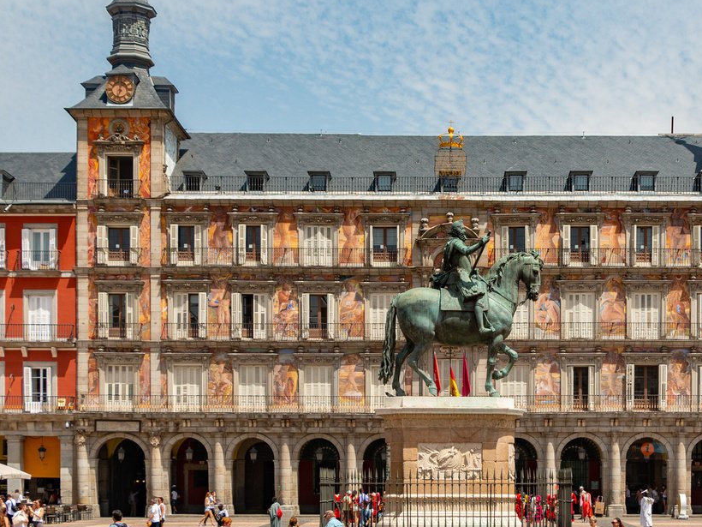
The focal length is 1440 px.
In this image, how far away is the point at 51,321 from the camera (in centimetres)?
6861

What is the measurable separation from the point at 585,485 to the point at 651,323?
844 centimetres

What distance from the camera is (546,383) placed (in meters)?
67.3

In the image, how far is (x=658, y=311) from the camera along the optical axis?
221 feet

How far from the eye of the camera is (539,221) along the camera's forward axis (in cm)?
6790

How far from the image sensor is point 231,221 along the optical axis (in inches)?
2698

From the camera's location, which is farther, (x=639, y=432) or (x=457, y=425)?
(x=639, y=432)

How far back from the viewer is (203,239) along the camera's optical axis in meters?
68.5

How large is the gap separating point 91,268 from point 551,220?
21751 millimetres

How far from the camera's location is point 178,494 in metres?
69.8

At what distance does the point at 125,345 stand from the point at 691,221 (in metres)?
27.2

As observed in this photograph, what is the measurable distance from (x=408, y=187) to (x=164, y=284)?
1253 centimetres

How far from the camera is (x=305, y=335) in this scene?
68019 mm

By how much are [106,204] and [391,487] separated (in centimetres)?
4010

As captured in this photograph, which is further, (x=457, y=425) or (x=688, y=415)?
(x=688, y=415)

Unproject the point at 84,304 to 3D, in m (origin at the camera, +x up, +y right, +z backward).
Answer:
(-1.89, -12.40, -68.34)

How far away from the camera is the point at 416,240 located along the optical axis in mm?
67591

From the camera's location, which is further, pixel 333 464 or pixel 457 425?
pixel 333 464

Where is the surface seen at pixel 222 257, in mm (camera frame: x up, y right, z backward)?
(295, -6043, -68438)

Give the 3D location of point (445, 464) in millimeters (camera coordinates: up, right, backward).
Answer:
(-4265, 2021, -30840)

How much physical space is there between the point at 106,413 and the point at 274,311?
29.4 feet
